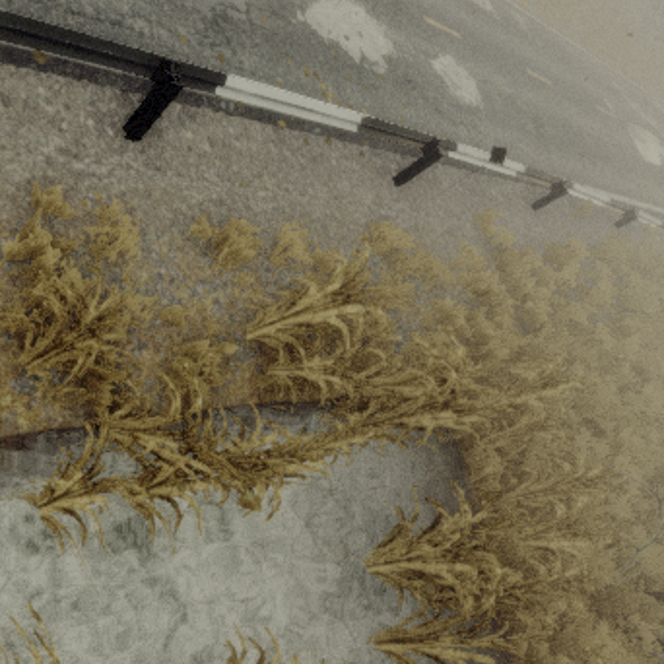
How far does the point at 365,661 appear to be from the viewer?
6.33 m

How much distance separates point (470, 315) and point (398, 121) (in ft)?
12.0

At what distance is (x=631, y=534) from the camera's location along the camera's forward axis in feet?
34.0

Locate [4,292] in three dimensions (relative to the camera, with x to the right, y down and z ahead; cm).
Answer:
(-267, -32, 469)

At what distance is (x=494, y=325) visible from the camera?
9.88 metres

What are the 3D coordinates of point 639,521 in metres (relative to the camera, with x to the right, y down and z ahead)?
(4.73, 2.96, 11.00)

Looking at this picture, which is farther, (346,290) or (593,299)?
(593,299)

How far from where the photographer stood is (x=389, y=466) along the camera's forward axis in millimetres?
7700

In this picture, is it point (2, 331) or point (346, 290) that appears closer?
point (2, 331)

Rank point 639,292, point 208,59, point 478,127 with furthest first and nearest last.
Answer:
point 639,292
point 478,127
point 208,59

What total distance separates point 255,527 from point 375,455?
6.72ft

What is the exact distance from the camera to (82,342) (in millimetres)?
4106

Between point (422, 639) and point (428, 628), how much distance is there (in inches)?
4.6

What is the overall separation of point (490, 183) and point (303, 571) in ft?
30.1

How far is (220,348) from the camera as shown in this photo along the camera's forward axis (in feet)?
19.6

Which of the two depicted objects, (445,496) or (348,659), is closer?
(348,659)

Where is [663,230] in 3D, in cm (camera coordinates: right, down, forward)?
(1003, -325, 2118)

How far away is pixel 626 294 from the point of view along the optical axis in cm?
1503

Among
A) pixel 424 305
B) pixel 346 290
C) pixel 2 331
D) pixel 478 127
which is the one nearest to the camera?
pixel 2 331

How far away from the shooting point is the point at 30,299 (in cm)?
466

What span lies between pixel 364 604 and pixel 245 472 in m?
2.37

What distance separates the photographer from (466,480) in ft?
28.3

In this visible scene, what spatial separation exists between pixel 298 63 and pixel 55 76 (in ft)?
14.0
